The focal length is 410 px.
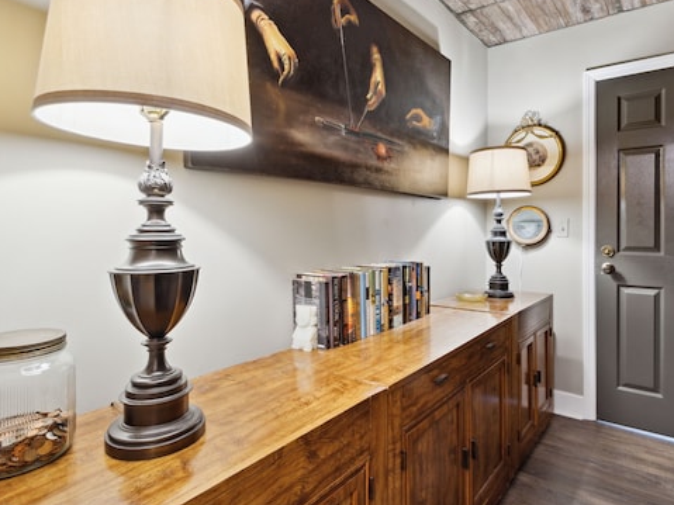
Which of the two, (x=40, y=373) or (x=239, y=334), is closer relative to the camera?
(x=40, y=373)

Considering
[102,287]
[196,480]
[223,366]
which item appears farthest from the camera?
[223,366]

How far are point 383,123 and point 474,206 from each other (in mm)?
1209

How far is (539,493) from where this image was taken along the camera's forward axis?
5.86 ft

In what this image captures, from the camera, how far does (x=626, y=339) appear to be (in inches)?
90.5

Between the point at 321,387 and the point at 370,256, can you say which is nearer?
the point at 321,387

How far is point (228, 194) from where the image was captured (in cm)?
125

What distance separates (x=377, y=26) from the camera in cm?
170

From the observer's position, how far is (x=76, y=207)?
973 mm

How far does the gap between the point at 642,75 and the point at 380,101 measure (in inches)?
68.1

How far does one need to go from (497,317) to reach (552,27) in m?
1.99

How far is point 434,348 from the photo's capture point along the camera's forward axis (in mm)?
1325

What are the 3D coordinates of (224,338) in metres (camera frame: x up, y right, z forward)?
(-0.25, -0.33, 1.25)

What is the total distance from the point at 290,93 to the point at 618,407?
2568 millimetres

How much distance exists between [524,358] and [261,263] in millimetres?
1364

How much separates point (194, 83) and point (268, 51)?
0.72 m

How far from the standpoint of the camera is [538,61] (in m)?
2.55

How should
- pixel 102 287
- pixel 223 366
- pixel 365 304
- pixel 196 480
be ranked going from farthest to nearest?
pixel 365 304, pixel 223 366, pixel 102 287, pixel 196 480

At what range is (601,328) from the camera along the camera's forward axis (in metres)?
2.38

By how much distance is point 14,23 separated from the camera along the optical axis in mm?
877

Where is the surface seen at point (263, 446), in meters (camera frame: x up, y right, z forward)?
(-0.35, -0.13, 0.78)

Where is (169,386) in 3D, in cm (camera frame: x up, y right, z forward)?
(-25, -31, 81)
